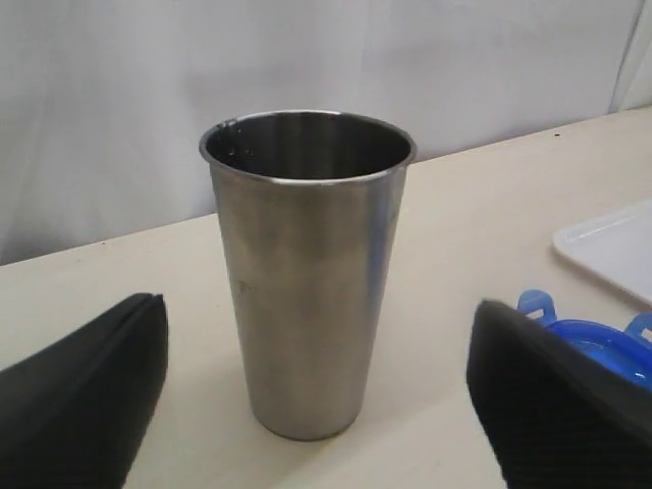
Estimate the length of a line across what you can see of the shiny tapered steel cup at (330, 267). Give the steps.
Actual size: about 15.4 cm
Endpoints: (300, 110), (359, 410)
Apparent size = sqrt((359 - 300)^2 + (410 - 110)^2) = 306 px
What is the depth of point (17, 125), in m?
0.359
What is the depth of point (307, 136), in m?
0.246
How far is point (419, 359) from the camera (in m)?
0.299
